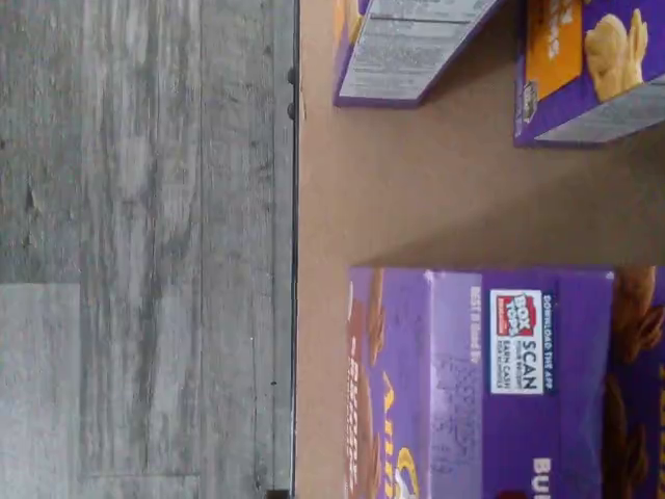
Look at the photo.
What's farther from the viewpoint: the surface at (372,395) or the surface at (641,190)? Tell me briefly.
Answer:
The surface at (641,190) lies farther out.
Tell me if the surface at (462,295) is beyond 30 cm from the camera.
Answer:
No
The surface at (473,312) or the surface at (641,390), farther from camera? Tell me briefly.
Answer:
That would be the surface at (641,390).
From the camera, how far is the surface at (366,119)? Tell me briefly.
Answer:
Maybe 35.2 cm.
